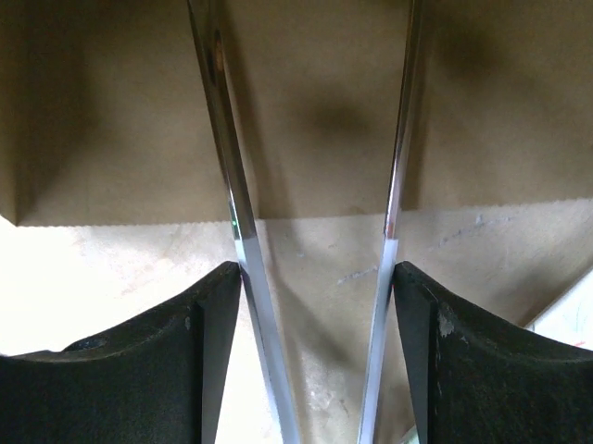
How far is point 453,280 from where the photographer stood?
15.6cm

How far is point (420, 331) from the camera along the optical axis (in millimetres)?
108

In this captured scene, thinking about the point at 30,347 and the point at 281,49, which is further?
the point at 30,347

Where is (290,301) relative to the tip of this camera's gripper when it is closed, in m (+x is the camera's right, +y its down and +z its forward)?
(-0.010, 0.016, 0.020)

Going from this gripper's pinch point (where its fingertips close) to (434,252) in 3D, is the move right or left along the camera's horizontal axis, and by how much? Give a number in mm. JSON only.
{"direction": "right", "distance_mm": 48}

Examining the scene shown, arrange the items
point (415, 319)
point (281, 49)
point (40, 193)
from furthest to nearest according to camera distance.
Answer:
point (40, 193), point (281, 49), point (415, 319)

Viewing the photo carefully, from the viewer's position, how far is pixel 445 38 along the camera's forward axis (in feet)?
0.51

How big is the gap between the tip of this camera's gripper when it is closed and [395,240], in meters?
0.04

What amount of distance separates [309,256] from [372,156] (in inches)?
1.91

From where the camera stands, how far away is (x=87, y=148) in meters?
0.19

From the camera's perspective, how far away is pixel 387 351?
16.2 cm

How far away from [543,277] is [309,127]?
4.36 inches

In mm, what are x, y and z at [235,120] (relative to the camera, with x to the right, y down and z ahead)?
(-26, -43, 173)

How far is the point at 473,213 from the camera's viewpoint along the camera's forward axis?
0.15m

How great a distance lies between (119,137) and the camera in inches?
7.21

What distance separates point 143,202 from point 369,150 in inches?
3.98

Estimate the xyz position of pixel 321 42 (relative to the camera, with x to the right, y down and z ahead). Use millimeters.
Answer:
(11, -75, 166)

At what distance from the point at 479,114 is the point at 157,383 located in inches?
5.70

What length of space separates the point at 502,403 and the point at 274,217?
0.400ft

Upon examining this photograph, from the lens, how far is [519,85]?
0.494 feet

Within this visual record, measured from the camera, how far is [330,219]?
0.543 ft

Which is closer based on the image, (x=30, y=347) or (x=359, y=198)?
(x=359, y=198)

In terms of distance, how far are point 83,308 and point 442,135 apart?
0.575 ft

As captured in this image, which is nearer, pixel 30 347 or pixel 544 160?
pixel 544 160

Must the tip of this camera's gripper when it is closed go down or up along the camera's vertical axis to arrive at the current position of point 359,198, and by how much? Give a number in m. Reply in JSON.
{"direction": "up", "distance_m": 0.027}

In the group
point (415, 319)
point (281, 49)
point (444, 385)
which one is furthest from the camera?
point (281, 49)

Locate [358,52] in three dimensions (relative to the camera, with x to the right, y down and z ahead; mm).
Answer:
(25, -69, 163)
